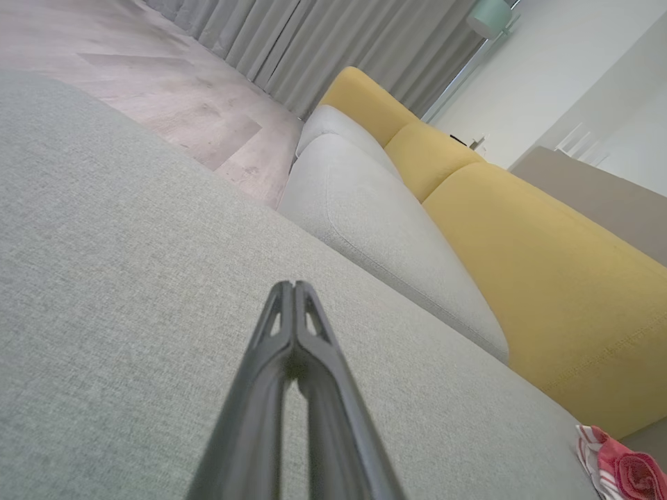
Which is closer to the camera if you compare the spot at pixel (228, 75) and the spot at pixel (80, 446)?
the spot at pixel (80, 446)

Guess how far the spot at pixel (287, 26) is from the lens.
3.13 metres

What's the camera's distance to the spot at pixel (276, 124)?
2.54 metres

I need to know which is nearer the camera, the spot at pixel (35, 380) or the spot at pixel (513, 379).
the spot at pixel (35, 380)

From where this photo was taken, how far away is the spot at pixel (612, 87)?
1.72 metres

Estimate how far the spot at pixel (35, 380) lies from the spot at pixel (612, 87) in the physical scene.
2.28 metres

Report the point-to-point distance between the spot at pixel (513, 379) and the spot at pixel (287, 26).
3.51 metres

